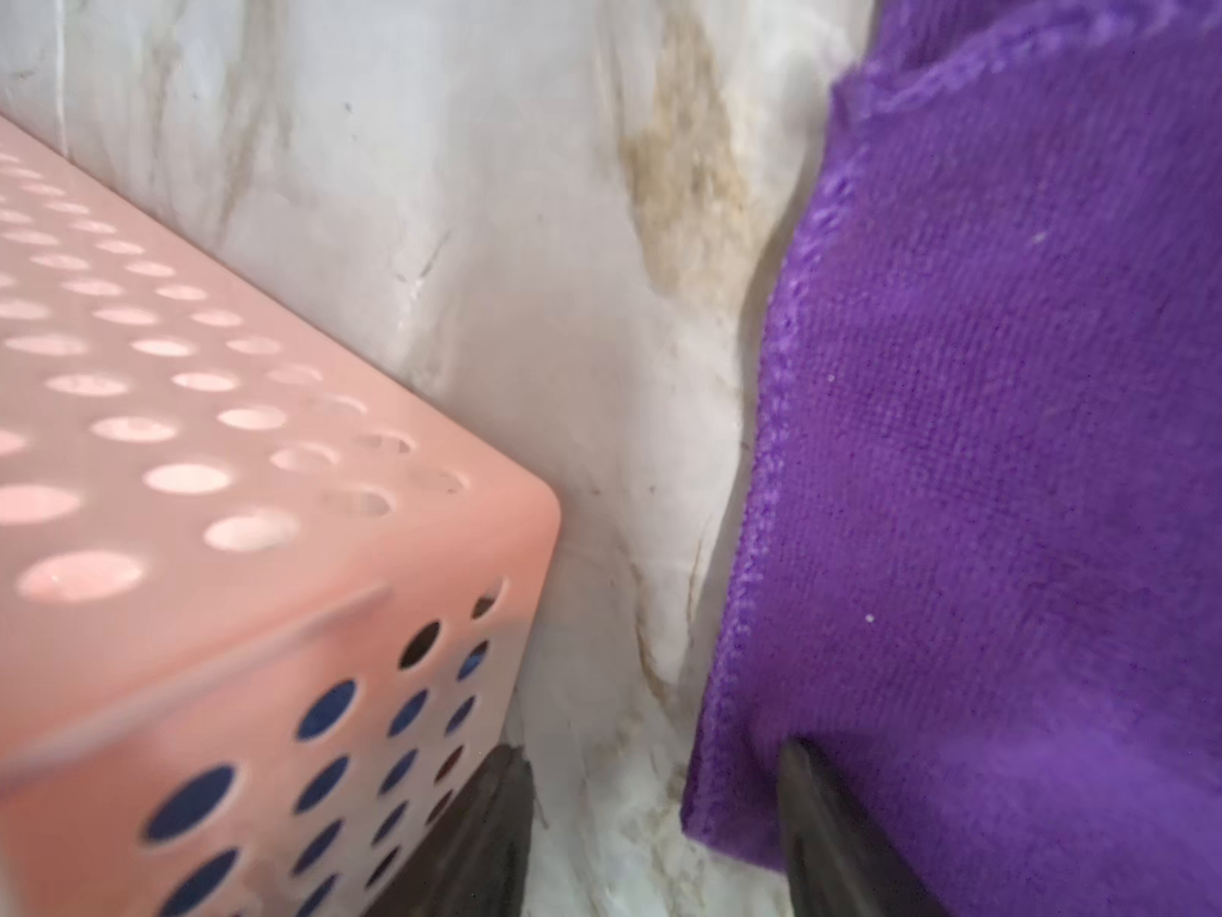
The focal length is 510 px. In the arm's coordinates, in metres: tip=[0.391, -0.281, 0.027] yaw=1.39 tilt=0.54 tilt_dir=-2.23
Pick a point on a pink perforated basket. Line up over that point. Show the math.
Pink perforated basket: pixel (169, 444)
Spot straight below the gripper: (681, 728)
Offset right in the picture ~ -0.050 m
Offset up in the picture ~ 0.059 m
Picture right, in the arm's axes = (cos(yaw), sin(yaw)) = (cos(1.39), sin(1.39)) = (0.180, 0.984)
Picture up, in the arm's axes = (-sin(yaw), cos(yaw)) = (-0.984, 0.180)
Move = offset right * picture right + offset up * picture up = -0.050 * (0.180, 0.984) + 0.059 * (-0.984, 0.180) = (-0.067, -0.039) m
Goal = tip + move = (0.391, -0.281) + (-0.067, -0.039) = (0.324, -0.320) m
Distance to move = sqrt((-0.067)**2 + (-0.039)**2) = 0.078 m
Lined up to begin with (within 0.02 m)? 0.078 >= 0.02, so no
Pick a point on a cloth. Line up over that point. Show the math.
Cloth: pixel (1083, 398)
Spot straight below the gripper: (681, 728)
Offset right in the picture ~ 0.054 m
Offset up in the picture ~ 0.065 m
Picture right, in the arm's axes = (cos(yaw), sin(yaw)) = (cos(1.39), sin(1.39)) = (0.180, 0.984)
Picture up, in the arm's axes = (-sin(yaw), cos(yaw)) = (-0.984, 0.180)
Move = offset right * picture right + offset up * picture up = 0.054 * (0.180, 0.984) + 0.065 * (-0.984, 0.180) = (-0.054, 0.065) m
Goal = tip + move = (0.391, -0.281) + (-0.054, 0.065) = (0.337, -0.216) m
Distance to move = sqrt((-0.054)**2 + 0.065**2) = 0.085 m
Lined up to begin with (within 0.02 m)? 0.085 >= 0.02, so no
